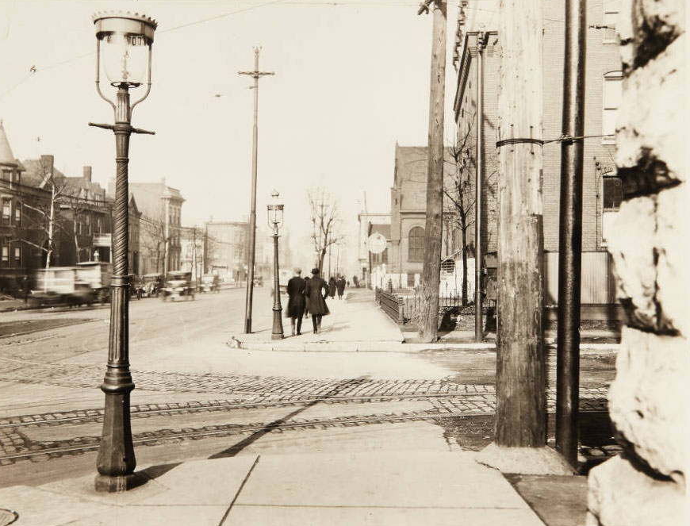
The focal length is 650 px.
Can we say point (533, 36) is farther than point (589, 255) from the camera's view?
No

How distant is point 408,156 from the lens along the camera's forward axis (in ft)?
217

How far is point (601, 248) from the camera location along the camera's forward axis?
73.7ft

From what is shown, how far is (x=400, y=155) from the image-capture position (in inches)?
2616

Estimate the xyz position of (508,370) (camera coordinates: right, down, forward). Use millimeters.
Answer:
(1238, 809, 4953)

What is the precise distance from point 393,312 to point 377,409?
1496 cm

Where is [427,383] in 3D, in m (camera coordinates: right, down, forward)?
(1.35, 1.98, 10.74)

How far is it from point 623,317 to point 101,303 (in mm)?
38350

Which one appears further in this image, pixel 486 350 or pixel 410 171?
pixel 410 171

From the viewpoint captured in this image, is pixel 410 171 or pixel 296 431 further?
pixel 410 171

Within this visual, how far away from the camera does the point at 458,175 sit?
3029cm

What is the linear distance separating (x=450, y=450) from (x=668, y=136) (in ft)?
16.1

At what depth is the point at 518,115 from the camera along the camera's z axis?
4.92 metres

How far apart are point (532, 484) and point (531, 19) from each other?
11.0ft

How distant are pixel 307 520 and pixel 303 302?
15.3 meters

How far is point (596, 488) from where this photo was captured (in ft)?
8.04

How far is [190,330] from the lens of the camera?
71.0 ft

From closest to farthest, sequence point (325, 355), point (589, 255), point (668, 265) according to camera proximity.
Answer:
1. point (668, 265)
2. point (325, 355)
3. point (589, 255)

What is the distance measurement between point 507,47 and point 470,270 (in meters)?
25.8

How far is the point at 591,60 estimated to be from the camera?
23.5 metres

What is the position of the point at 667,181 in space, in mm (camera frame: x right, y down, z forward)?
(1013, -257, 2057)

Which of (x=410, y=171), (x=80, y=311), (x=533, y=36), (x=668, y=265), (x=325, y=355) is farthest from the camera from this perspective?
(x=410, y=171)

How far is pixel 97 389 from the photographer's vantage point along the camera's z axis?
1025cm
